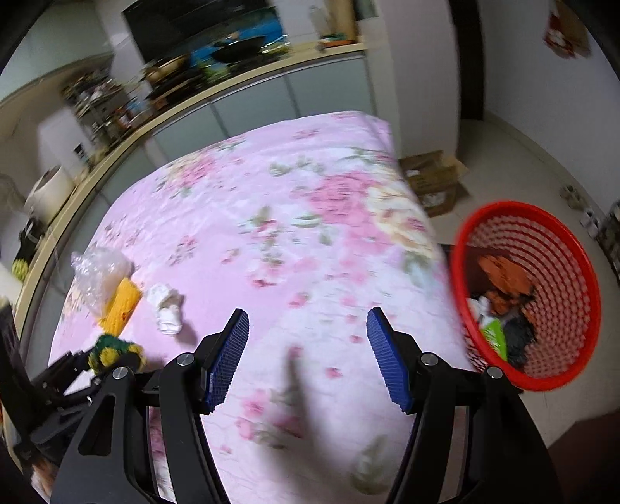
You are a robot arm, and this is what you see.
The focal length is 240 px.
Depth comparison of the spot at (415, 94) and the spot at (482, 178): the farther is the spot at (482, 178).
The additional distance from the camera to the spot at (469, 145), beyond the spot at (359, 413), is 119.0 cm.
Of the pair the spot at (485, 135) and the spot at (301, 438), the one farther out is the spot at (485, 135).
